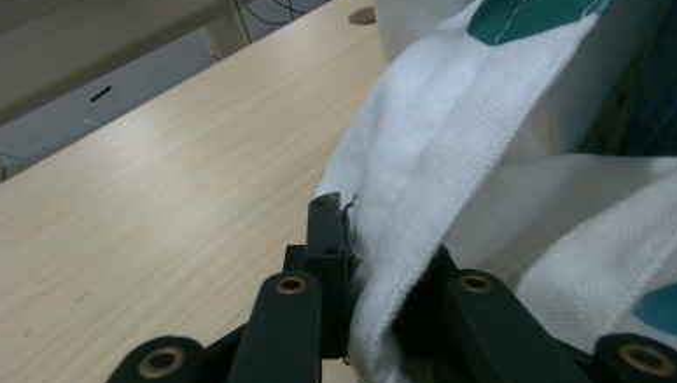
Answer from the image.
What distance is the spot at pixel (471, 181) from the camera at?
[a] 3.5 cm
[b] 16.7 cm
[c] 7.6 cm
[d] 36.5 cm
c
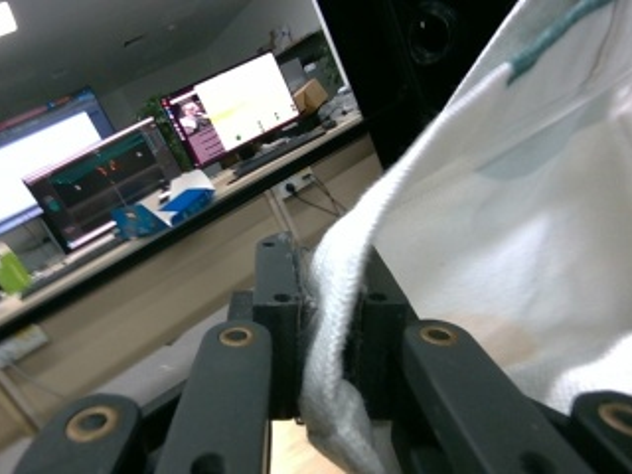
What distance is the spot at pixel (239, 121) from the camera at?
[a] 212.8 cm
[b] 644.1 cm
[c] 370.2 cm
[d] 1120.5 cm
a
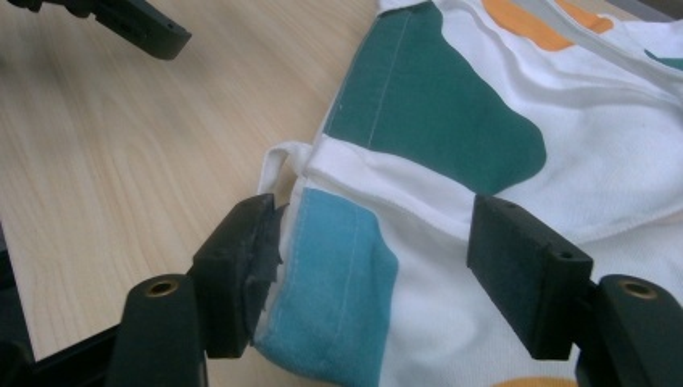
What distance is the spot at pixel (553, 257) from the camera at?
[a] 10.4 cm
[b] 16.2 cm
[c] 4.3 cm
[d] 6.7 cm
d
